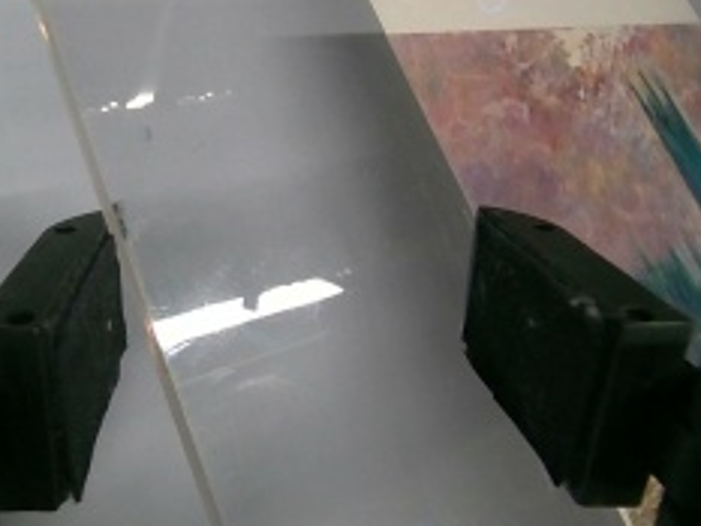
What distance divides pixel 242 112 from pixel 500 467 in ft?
0.35

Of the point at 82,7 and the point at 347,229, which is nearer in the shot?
the point at 82,7

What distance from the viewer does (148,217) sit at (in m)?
0.13

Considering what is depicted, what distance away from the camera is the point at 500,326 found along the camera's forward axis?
0.10 meters

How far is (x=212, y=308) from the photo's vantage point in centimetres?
13.1

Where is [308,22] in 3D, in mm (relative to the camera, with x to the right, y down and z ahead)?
(-11, -60, 163)

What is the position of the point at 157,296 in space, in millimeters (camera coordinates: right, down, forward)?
(-38, 6, 124)

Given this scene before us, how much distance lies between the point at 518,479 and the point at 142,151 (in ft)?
0.40

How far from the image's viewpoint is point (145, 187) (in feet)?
0.42

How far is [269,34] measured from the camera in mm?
154

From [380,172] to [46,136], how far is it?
81 millimetres

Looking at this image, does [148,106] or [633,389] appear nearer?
[633,389]

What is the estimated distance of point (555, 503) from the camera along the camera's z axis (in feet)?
0.58

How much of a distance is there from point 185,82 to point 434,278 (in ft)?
0.26

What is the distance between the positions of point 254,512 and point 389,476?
0.03 m

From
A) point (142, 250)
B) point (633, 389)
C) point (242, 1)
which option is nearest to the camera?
point (633, 389)

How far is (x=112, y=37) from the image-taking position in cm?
13.0

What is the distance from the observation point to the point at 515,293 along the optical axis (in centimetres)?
9.2

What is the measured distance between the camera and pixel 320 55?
16.3 centimetres

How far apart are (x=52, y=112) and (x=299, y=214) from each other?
57 mm

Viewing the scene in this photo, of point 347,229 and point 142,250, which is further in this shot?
point 347,229

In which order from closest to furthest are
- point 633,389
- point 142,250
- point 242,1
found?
1. point 633,389
2. point 142,250
3. point 242,1

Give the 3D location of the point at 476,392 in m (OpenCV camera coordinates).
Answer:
(0.031, 0.032, 0.169)
